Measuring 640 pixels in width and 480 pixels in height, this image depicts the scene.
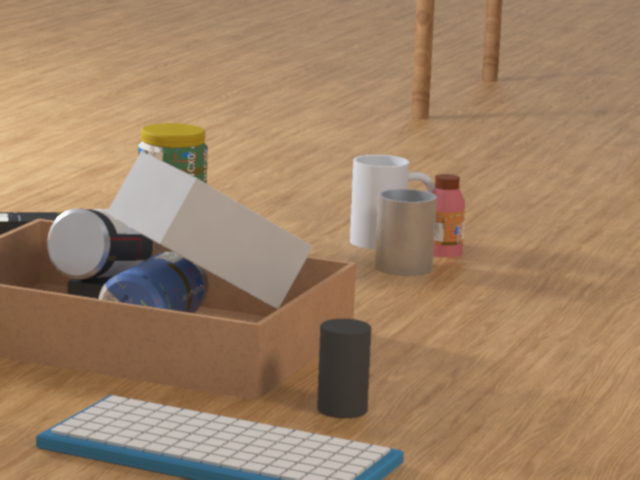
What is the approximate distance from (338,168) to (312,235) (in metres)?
0.39

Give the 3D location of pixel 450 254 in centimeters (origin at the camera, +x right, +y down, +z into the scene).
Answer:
(15.8, 1.8, 268.1)

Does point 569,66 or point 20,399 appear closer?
point 20,399

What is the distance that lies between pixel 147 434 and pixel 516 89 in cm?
191.4

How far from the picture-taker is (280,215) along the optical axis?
9.363 ft

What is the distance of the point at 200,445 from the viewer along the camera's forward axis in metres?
1.96

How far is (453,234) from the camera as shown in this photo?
2.68 meters

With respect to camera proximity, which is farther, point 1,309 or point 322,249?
point 322,249

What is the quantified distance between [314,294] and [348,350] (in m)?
0.18

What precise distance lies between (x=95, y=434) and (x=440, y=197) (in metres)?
0.81

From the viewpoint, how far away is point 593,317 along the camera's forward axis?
245.5cm

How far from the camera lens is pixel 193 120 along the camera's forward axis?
342.1 centimetres

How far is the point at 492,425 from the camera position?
209.1cm

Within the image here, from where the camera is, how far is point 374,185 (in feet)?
8.82

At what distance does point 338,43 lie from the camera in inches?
164.14

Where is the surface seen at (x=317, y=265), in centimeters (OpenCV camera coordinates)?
(-0.3, 2.7, 236.4)

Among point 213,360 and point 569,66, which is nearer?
point 213,360

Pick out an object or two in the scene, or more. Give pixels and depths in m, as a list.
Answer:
- keyboard [210,445]: 1.961 m
- cylinder [344,368]: 2.080 m
